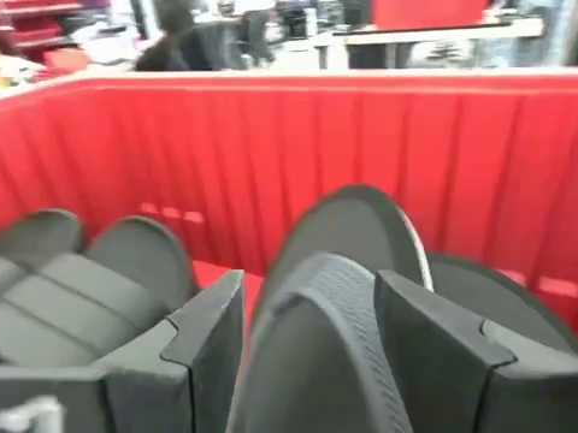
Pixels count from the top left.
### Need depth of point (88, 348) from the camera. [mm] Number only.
207

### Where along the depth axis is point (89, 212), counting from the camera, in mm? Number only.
413

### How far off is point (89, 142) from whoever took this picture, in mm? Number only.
390

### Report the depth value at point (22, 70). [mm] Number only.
2165

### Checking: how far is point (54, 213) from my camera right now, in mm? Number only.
314

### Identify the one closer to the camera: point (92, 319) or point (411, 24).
point (92, 319)

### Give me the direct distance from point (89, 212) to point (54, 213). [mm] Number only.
102

